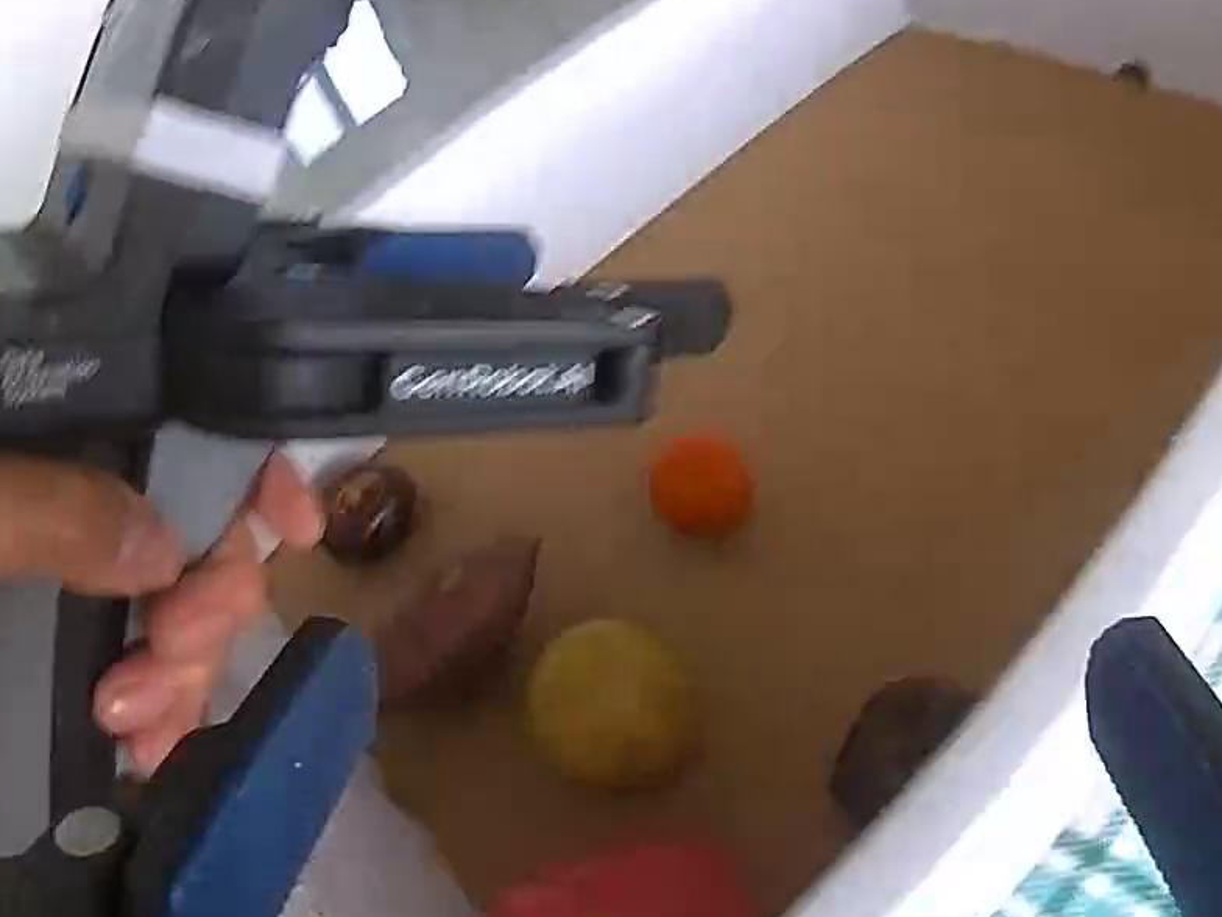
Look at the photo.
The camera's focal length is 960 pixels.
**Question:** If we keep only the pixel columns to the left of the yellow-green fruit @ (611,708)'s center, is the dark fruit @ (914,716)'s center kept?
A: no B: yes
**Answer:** A

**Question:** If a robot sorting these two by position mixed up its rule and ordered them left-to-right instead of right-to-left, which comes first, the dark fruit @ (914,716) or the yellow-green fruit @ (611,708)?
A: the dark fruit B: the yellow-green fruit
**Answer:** B

